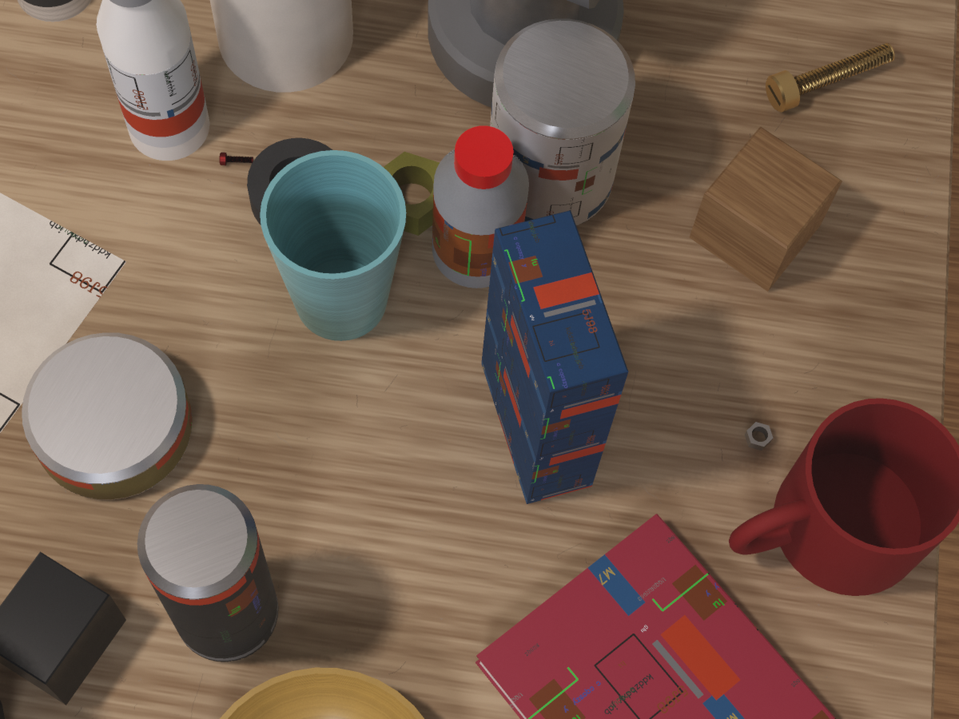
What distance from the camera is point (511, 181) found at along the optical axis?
846 millimetres

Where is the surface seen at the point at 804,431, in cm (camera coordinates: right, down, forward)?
(17.9, 3.9, 89.6)

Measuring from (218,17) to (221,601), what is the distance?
1.198ft

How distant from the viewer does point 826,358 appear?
914 mm

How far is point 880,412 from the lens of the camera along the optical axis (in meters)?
0.83

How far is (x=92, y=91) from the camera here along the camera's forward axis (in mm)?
964

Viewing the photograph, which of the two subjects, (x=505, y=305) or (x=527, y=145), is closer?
(x=505, y=305)

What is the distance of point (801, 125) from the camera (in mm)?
973

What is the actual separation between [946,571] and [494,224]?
0.87 meters

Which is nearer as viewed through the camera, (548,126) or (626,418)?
(548,126)

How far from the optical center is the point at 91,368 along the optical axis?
857mm

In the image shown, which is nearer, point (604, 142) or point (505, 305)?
point (505, 305)

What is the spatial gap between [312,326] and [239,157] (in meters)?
0.12

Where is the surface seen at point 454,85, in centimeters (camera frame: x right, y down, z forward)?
(-1.5, -16.3, 96.9)

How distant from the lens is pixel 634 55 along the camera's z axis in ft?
3.24

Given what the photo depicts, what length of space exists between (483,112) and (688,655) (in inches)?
13.57

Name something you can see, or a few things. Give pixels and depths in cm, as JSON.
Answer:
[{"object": "cup", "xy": [335, 236], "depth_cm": 90.1}, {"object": "bolt", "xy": [234, 159], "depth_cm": 94.4}]

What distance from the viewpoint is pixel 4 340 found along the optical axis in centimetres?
89.9
